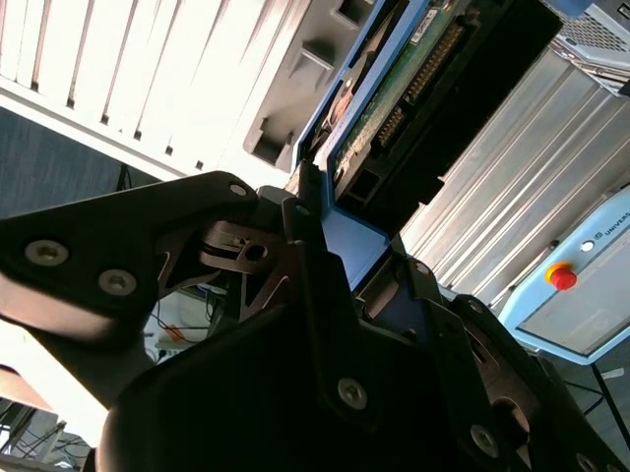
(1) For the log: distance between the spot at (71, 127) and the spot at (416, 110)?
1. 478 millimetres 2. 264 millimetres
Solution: 1
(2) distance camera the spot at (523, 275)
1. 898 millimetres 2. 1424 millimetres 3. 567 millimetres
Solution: 3
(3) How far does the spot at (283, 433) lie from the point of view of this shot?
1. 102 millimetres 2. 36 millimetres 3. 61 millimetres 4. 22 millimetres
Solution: 3
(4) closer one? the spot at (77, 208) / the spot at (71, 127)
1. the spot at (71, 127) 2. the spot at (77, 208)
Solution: 2
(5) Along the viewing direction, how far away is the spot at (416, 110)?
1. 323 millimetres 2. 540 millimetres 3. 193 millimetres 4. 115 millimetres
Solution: 4
